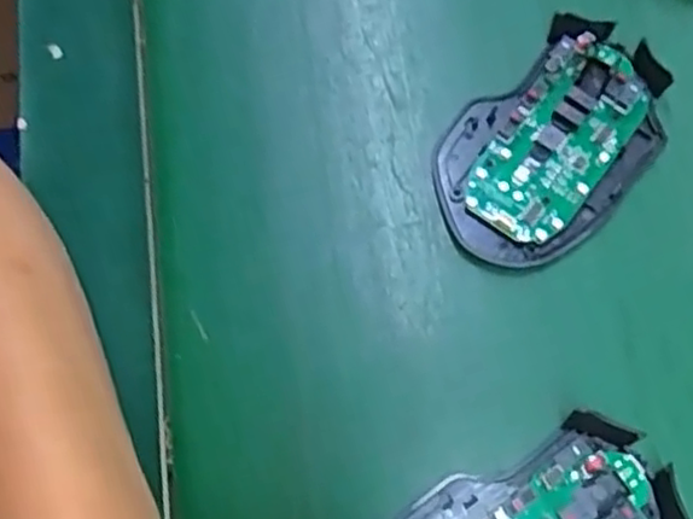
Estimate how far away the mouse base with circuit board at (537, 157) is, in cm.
33.2
